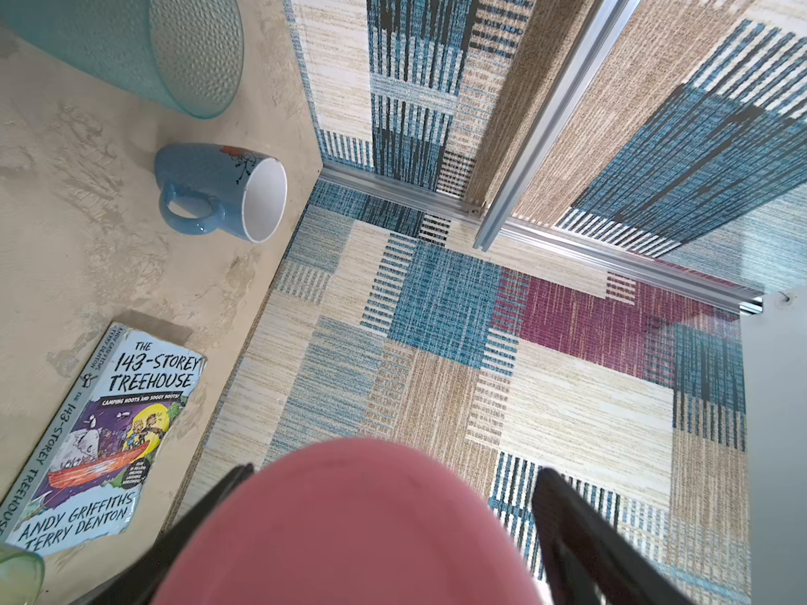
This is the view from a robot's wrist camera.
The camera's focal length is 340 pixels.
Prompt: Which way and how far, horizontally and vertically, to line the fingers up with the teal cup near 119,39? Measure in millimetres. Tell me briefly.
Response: Approximately 144 millimetres to the left and 119 millimetres up.

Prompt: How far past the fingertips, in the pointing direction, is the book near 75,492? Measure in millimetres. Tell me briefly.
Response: The book is 140 millimetres ahead.

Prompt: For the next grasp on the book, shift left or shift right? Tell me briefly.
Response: Left!

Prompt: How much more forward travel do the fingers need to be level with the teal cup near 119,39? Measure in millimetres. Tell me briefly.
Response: The teal cup near 119,39 is 150 millimetres ahead.

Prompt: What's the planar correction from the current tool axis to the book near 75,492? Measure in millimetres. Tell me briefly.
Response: Shift 299 millimetres to the left and 210 millimetres down.

